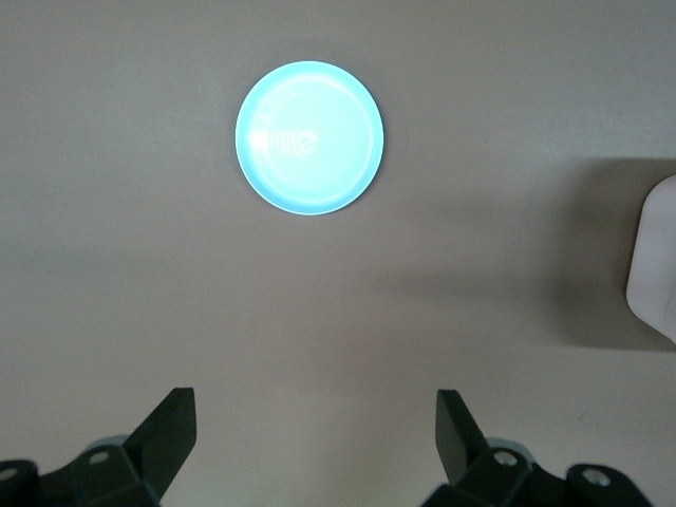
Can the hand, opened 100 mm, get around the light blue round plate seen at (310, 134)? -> No
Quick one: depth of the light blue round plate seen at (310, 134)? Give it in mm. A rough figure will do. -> 520 mm
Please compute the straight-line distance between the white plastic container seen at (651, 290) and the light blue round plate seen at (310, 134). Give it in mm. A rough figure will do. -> 458 mm
